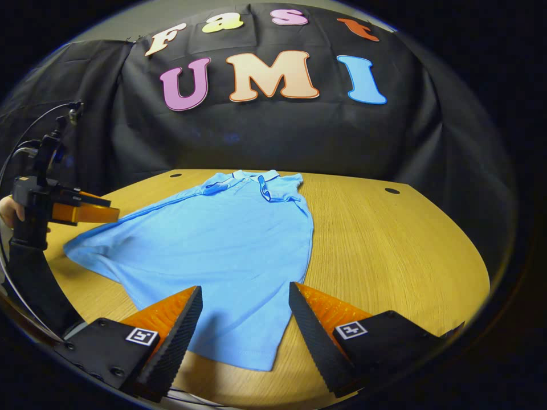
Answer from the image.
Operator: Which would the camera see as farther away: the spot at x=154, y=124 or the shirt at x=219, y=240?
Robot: The spot at x=154, y=124.
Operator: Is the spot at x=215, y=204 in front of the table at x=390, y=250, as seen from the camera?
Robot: No.
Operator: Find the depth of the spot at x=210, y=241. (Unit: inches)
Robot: 10.6 in.
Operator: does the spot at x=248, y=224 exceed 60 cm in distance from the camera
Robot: No.
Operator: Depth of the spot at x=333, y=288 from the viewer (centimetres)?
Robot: 17.9 cm.
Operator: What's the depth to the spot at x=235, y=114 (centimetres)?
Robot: 66.4 cm.
